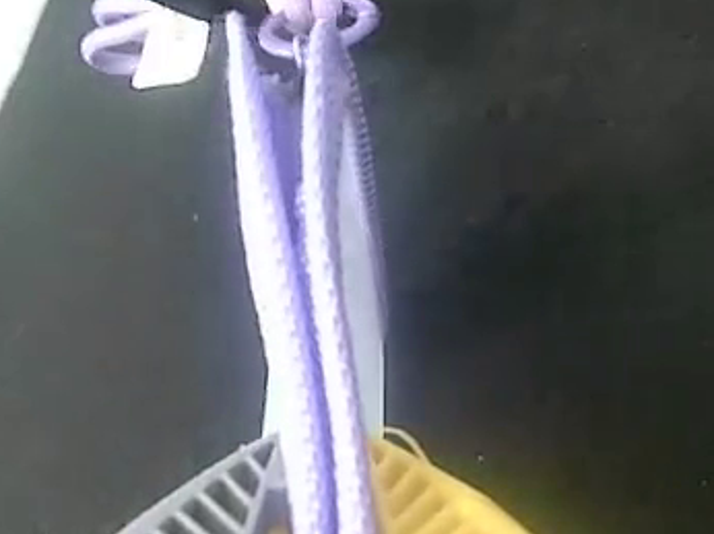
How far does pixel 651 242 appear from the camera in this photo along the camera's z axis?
219 mm

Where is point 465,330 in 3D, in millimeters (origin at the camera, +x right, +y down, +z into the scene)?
(29, 17, 249)

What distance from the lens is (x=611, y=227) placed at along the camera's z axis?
0.750 feet

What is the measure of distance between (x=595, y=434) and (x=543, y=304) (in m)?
0.039

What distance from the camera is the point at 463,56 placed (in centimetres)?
29.5

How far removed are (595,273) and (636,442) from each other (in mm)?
46

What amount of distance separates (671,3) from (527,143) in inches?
2.01

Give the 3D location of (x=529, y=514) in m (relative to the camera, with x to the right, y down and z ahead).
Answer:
(0.039, 0.056, 0.209)

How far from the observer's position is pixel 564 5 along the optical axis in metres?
0.272

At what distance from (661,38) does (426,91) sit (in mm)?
81

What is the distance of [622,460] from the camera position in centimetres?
20.0

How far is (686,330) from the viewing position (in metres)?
0.203

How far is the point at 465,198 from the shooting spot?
26.8 cm

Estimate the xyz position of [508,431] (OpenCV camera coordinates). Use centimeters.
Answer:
(3.7, 4.0, 22.6)

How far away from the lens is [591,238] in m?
0.232

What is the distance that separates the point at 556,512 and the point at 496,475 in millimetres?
20

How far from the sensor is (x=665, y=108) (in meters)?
0.232
